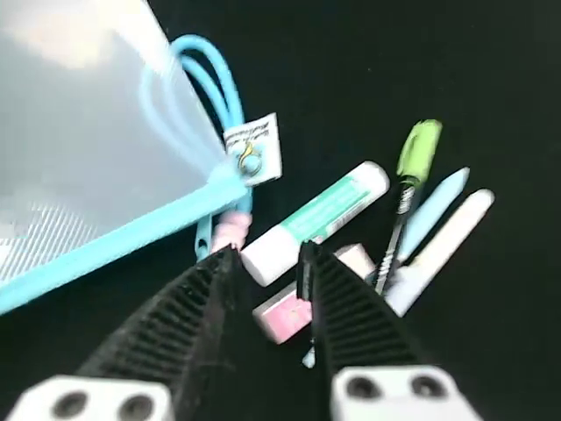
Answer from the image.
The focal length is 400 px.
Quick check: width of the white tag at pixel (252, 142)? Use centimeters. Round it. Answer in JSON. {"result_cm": 2}
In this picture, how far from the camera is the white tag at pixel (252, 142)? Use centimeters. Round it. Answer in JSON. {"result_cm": 19}
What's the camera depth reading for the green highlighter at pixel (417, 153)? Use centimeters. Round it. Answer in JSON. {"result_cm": 22}
